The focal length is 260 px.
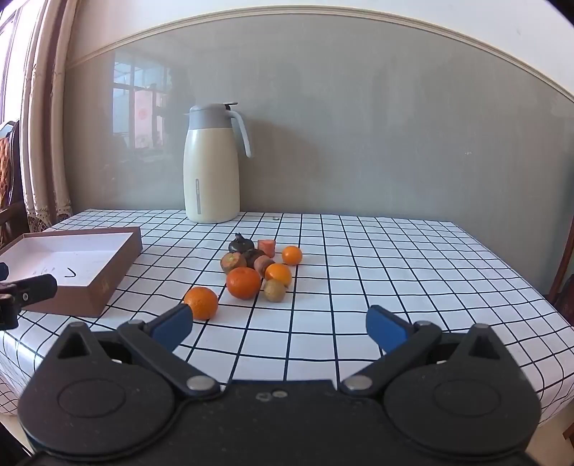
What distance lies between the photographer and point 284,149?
2.144 ft

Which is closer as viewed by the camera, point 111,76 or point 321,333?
point 321,333

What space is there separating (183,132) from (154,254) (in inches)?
15.25

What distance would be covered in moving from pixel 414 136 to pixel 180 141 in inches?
24.90

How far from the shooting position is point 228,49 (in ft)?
1.852

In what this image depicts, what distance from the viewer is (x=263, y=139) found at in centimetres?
65.0

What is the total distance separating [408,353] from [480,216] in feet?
2.679

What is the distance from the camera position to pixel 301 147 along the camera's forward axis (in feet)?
2.125

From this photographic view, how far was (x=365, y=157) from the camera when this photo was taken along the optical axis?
63.8cm

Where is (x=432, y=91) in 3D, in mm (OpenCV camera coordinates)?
(405, -406, 543)

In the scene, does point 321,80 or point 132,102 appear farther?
point 132,102

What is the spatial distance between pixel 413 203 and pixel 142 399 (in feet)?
2.443

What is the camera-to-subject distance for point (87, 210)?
0.734 meters

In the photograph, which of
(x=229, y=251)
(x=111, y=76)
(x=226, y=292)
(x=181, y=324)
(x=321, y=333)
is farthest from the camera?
(x=111, y=76)

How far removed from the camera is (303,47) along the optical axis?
0.547 meters

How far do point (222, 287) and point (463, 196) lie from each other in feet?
2.268

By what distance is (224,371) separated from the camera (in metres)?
0.226

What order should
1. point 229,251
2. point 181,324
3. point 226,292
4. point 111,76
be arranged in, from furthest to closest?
1. point 111,76
2. point 229,251
3. point 226,292
4. point 181,324

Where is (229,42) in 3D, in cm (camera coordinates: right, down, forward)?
(-13.8, -53.9, 55.6)

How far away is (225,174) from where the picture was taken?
0.579 meters

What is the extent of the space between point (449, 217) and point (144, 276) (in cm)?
76.4

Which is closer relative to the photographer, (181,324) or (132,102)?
(181,324)

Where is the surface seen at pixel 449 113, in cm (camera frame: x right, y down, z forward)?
(45.8, -35.5, 55.7)
